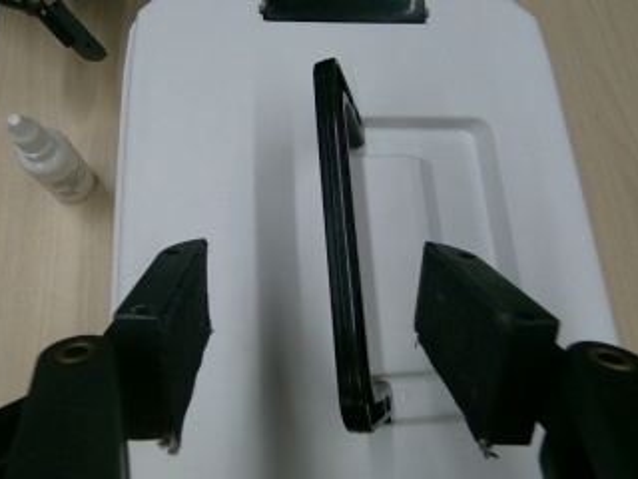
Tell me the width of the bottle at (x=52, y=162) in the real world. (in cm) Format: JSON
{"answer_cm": 2.9}
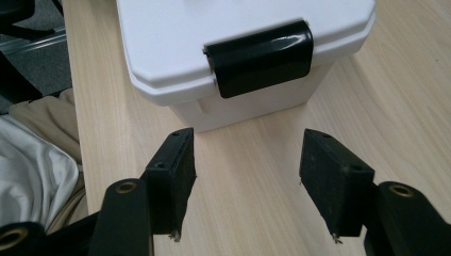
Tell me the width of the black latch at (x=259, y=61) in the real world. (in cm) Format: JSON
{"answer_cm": 3.7}
